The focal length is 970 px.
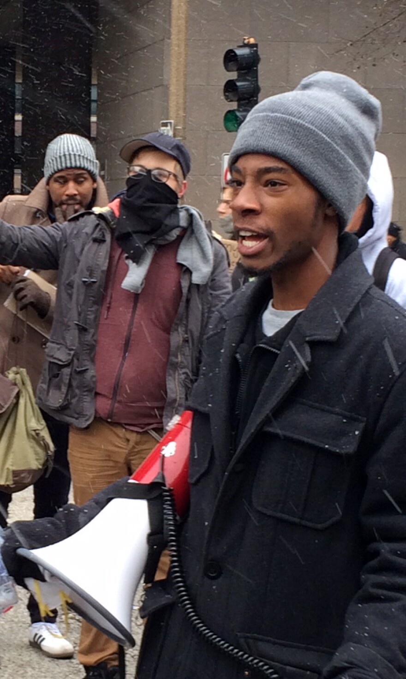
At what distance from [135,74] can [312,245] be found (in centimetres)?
1448

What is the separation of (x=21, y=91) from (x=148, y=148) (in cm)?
2109

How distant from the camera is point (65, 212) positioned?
187 inches

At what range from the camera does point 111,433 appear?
406cm

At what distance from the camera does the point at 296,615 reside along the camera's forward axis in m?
1.85

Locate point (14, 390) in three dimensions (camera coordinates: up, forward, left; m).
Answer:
(-0.23, 4.38, 0.85)

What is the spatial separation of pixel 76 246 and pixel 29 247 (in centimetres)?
20

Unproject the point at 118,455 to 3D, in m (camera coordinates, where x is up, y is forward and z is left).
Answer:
(-0.49, 4.07, 0.35)

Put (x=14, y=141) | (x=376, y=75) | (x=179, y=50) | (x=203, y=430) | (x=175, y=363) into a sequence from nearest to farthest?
1. (x=203, y=430)
2. (x=175, y=363)
3. (x=179, y=50)
4. (x=376, y=75)
5. (x=14, y=141)

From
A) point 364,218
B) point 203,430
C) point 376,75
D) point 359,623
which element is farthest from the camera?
point 376,75

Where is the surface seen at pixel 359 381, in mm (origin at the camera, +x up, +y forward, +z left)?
(-79, 1811, -292)

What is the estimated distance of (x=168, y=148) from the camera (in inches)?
167

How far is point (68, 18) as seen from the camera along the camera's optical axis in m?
19.5

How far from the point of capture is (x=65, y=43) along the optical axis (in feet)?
63.7

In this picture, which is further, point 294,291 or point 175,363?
point 175,363

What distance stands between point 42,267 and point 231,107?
37.2 feet

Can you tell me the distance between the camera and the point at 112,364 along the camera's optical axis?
4031 millimetres

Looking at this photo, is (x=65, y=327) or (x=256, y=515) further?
(x=65, y=327)

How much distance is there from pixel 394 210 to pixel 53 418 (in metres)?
11.7

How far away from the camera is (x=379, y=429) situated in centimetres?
179

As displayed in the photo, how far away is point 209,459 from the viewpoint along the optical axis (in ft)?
6.61

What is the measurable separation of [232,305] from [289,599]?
65 centimetres
